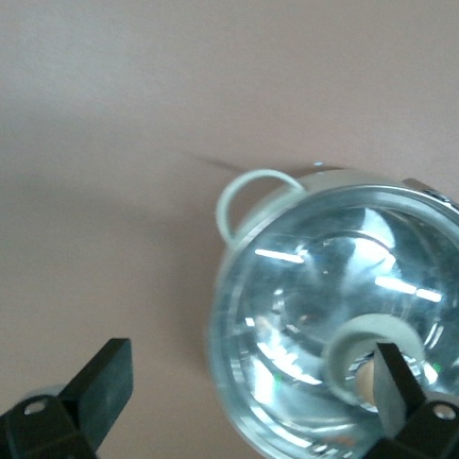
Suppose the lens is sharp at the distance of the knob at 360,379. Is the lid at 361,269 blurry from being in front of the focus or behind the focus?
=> behind the focus
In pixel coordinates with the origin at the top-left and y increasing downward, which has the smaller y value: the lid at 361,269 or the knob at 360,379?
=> the lid
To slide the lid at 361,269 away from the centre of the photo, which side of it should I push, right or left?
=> left
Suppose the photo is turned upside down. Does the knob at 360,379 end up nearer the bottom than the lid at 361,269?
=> no
